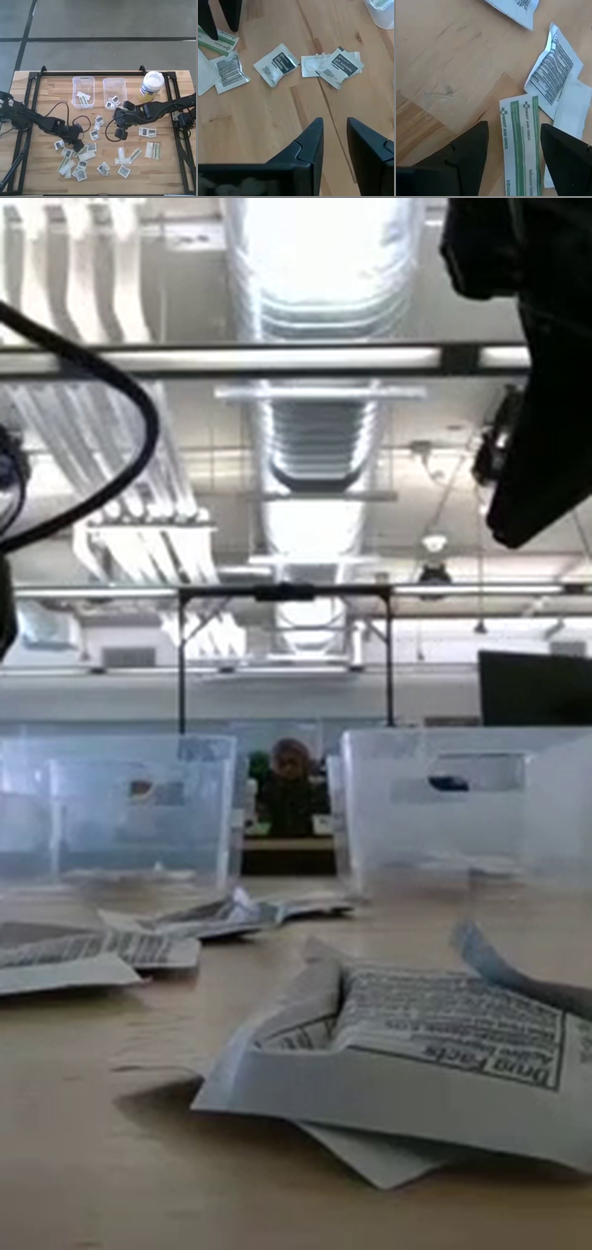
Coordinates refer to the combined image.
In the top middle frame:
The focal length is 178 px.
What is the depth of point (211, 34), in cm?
24.4
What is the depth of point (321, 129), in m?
0.088
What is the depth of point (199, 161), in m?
0.236
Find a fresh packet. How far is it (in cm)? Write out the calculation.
Location: (275, 64)
Edges: (262, 77), (291, 53)
Size in pixels = √((291 - 262)² + (77 - 53)²) = 38 px
Physical size ≈ 5.6 cm
Depth = focal length · physical size / size in pixels = 178 · 5.6 / 38 = 26.2 cm
